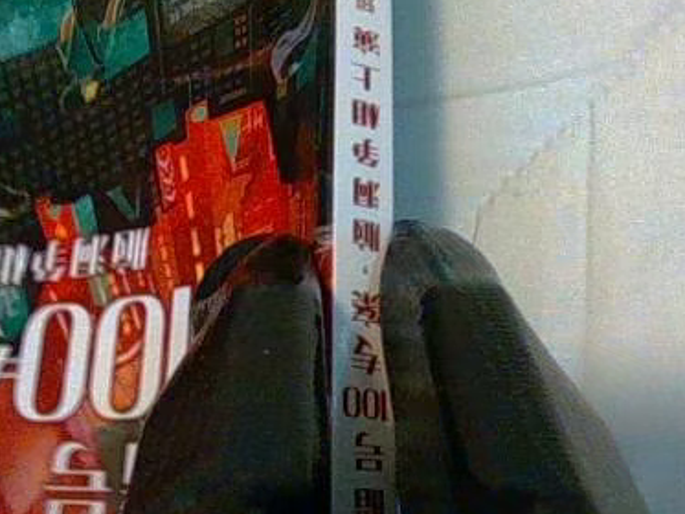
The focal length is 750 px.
> Depth of the spot at (461,303) from the viewer?
A. 7.5 centimetres
B. 5.3 centimetres
A.
> Depth estimate for the spot at (480,467), please.
A. 14.0 centimetres
B. 9.4 centimetres
C. 20.7 centimetres
D. 6.4 centimetres
D.
> Need depth of the spot at (302,173) from the camera.
A. 7.6 centimetres
B. 10.7 centimetres
C. 21.2 centimetres
D. 15.1 centimetres
B.
> What's the camera's distance to the spot at (382,419)?
A. 8.4 centimetres
B. 5.8 centimetres
C. 4.0 centimetres
A.
